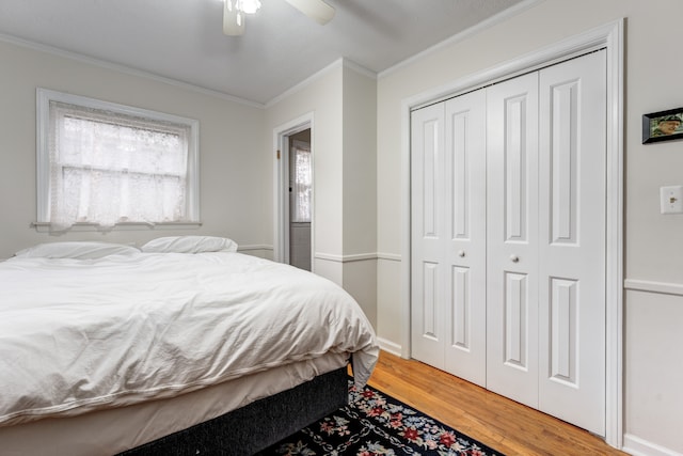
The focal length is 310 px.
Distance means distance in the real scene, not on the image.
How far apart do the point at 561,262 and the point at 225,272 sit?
193 centimetres

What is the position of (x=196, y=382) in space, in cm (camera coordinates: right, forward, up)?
(-50, 108, -53)

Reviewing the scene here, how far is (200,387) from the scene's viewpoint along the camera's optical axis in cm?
109

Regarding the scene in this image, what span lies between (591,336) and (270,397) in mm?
1705

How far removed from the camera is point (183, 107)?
313 centimetres

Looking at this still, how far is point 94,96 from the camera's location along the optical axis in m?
2.66

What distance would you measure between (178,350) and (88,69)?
2820 millimetres

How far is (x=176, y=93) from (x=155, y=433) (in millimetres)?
3042

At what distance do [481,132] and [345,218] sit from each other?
1215 millimetres

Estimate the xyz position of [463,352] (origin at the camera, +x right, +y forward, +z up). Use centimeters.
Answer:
(89, 230, -91)

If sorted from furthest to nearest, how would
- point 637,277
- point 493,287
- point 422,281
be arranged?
point 422,281
point 493,287
point 637,277

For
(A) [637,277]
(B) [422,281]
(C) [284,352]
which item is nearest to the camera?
(C) [284,352]

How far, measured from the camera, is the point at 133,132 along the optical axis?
2.86 meters

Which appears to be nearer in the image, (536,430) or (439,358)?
(536,430)

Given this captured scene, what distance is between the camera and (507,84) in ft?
6.75

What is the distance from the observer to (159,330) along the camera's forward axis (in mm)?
1073

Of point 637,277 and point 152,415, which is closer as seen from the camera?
point 152,415

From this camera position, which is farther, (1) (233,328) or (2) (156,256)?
(2) (156,256)

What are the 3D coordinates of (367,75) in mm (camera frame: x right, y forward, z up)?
(235, 2824, 1370)

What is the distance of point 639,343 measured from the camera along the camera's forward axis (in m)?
1.54

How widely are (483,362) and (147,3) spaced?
3.22 meters

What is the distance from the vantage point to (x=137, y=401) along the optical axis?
3.22 ft

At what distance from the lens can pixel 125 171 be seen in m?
2.80
